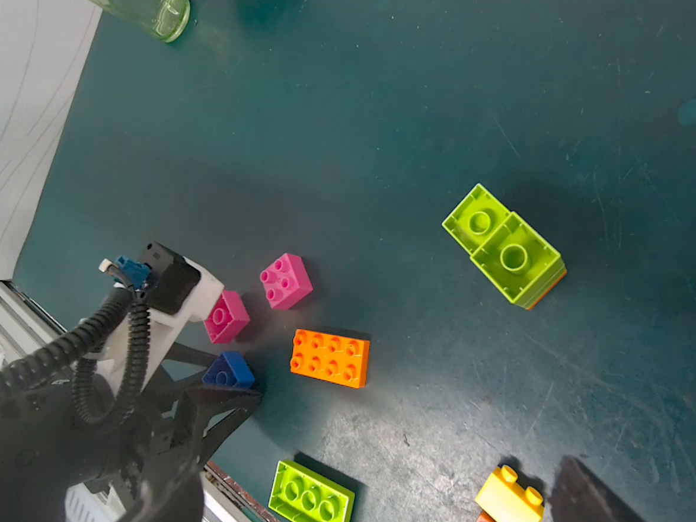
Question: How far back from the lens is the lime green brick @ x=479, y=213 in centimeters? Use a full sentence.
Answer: The lime green brick @ x=479, y=213 lies at roughly 23.7 cm from the camera.

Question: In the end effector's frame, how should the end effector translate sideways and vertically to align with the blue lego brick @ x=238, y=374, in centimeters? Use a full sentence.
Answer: The alignment correction needed for the blue lego brick @ x=238, y=374 in the gripper frame is 11.3 cm to the left and 14.5 cm down.

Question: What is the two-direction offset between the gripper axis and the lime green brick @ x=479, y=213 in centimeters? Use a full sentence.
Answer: In its own frame, the gripper should go toward the lime green brick @ x=479, y=213 by 6.3 cm to the right and 0.3 cm up.

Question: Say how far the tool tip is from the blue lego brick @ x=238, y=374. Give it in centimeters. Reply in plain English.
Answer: Distance from the fingertips to the blue lego brick @ x=238, y=374: 26.8 cm.

